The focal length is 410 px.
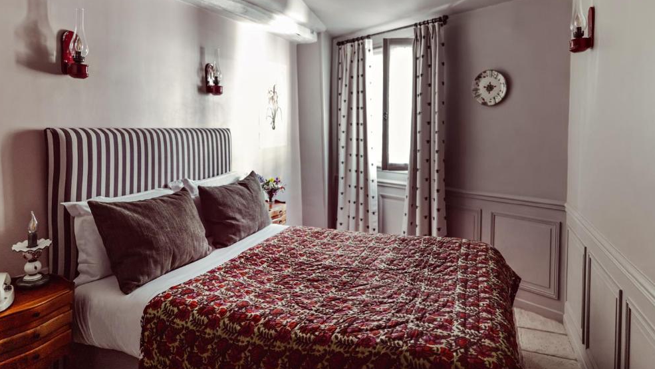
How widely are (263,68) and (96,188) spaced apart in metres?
2.24

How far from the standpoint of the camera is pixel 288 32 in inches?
162

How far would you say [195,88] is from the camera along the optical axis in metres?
3.31

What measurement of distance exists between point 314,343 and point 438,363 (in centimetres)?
45

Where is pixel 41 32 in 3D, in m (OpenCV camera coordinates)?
(-1.57, -0.83, 2.21)

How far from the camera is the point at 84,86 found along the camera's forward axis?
2.46 meters

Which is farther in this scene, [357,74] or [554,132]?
[357,74]

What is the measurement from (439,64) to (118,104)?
2674mm

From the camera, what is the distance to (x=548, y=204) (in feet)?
10.7

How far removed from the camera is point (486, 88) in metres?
3.56

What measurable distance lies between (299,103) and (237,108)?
1118 millimetres

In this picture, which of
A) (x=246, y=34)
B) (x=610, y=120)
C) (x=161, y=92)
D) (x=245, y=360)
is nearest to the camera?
(x=245, y=360)

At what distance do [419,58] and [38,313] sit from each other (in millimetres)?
3483

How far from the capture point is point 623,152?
6.27 feet

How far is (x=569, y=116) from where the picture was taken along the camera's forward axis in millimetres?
3086

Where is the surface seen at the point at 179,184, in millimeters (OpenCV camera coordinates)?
(-1078, -2, 2944)

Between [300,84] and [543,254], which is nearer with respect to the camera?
[543,254]

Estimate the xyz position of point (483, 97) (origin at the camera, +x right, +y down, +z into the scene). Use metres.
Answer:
(1.36, -0.76, 3.58)

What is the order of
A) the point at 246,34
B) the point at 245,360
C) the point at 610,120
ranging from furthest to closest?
the point at 246,34 > the point at 610,120 > the point at 245,360

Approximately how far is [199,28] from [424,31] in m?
2.04

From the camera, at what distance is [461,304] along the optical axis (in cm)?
179

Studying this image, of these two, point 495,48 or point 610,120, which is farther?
point 495,48

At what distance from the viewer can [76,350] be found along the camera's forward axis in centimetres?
220
